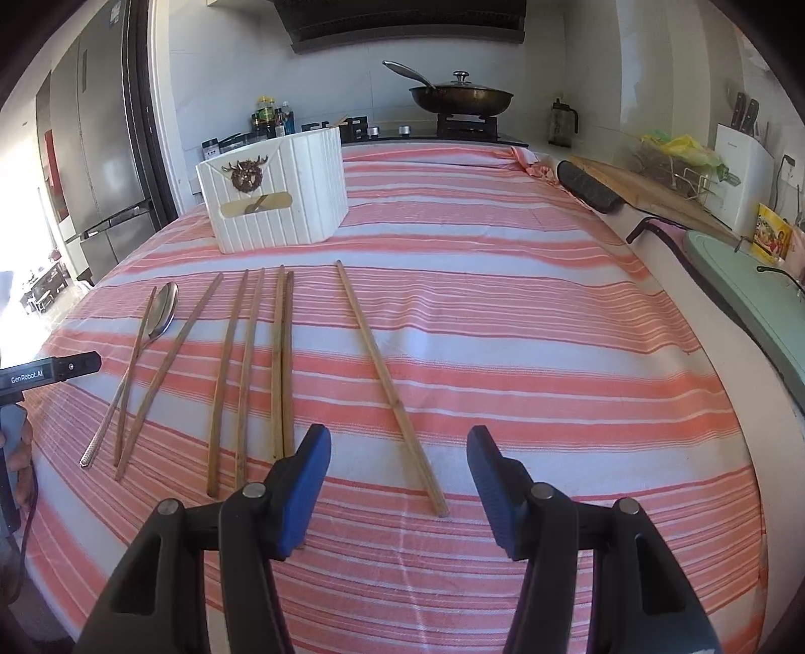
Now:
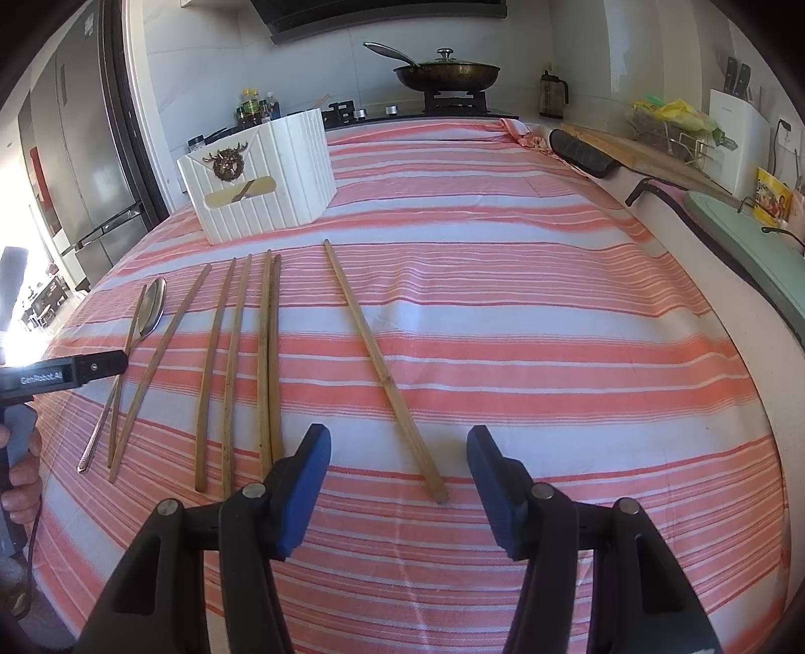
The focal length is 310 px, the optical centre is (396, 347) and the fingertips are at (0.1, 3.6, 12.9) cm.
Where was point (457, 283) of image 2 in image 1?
[463, 314]
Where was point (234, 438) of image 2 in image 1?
[248, 448]
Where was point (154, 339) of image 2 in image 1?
[164, 343]
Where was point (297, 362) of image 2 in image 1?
[309, 379]
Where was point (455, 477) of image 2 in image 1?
[455, 494]
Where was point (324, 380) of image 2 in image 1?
[336, 399]
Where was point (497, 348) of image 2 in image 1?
[497, 378]
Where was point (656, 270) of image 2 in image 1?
[650, 309]
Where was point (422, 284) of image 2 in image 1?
[430, 313]
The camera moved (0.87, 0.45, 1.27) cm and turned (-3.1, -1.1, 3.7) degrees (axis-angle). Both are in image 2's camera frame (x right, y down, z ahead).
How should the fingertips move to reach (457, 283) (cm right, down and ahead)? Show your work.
Match in image 1: (463, 314)
Lens distortion: too large to triangulate
Depth by eye ≈ 20.4 cm
Right of the camera ≈ 4.1 cm
Down from the camera ≈ -4.4 cm
Offset = (right, down, depth) − fingertips = (4.1, -4.4, 20.4) − (0.1, 3.6, 12.9) = (4.0, -8.0, 7.5) cm
Between the fingers? no
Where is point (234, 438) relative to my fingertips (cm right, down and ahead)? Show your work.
Match in image 1: (248, 448)
Lens distortion: too large to triangulate
Depth by eye ≈ 13.8 cm
Right of the camera ≈ -8.3 cm
Down from the camera ≈ 4.7 cm
Offset = (right, down, depth) − fingertips = (-8.3, 4.7, 13.8) − (0.1, 3.6, 12.9) = (-8.4, 1.1, 0.9) cm
Between the fingers? no
